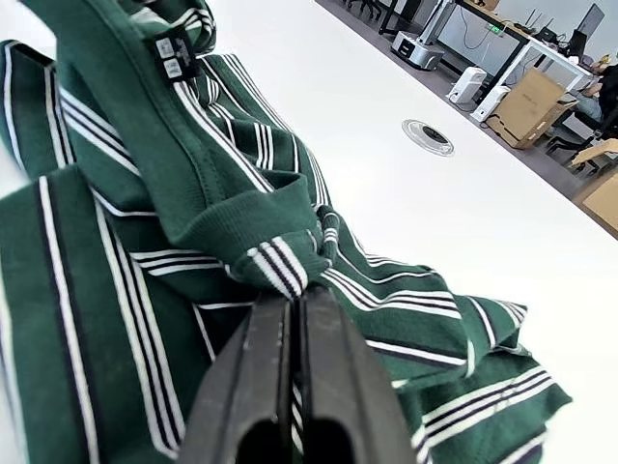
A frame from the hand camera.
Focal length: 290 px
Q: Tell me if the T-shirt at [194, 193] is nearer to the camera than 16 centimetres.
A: yes
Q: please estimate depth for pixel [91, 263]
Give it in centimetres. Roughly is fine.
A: Estimated at 10 centimetres.
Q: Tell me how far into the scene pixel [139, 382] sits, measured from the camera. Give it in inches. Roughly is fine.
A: The depth is 3 inches.
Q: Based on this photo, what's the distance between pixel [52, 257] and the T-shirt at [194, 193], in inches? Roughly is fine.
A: Close to 2 inches.
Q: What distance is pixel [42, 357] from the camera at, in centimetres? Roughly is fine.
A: It's 10 centimetres away.
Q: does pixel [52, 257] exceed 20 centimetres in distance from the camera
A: no
